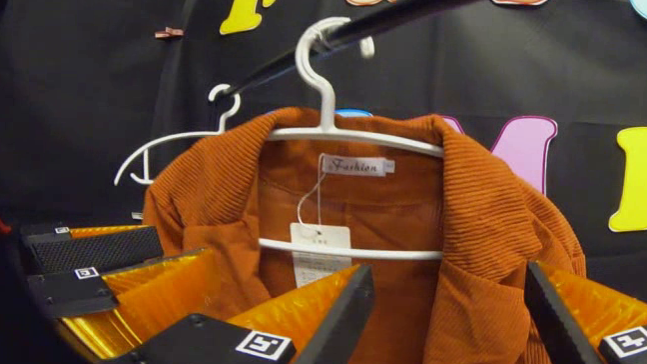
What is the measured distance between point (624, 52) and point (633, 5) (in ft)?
0.598

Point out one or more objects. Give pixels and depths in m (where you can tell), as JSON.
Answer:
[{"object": "rust-orange corduroy jacket", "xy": [464, 274], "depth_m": 0.185}, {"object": "white plastic hanger", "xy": [328, 129]}]

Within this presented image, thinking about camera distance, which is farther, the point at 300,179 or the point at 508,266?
the point at 300,179

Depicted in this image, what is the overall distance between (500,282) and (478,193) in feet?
0.231

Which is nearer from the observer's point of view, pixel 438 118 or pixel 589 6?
pixel 438 118

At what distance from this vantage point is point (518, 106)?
57.9 centimetres

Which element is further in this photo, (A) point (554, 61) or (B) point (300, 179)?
(A) point (554, 61)

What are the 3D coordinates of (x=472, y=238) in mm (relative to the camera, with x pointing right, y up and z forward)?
(92, -44, 186)

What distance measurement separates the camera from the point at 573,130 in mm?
528

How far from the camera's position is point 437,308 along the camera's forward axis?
199 millimetres

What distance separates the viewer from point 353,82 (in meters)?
0.741

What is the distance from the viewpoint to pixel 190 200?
244mm

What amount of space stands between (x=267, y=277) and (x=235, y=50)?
0.855 metres

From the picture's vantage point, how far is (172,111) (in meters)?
1.009

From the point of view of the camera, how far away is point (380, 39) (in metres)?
0.706

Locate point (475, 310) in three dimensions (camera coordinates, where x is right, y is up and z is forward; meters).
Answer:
(0.088, -0.100, 0.178)

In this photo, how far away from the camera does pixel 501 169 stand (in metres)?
0.186
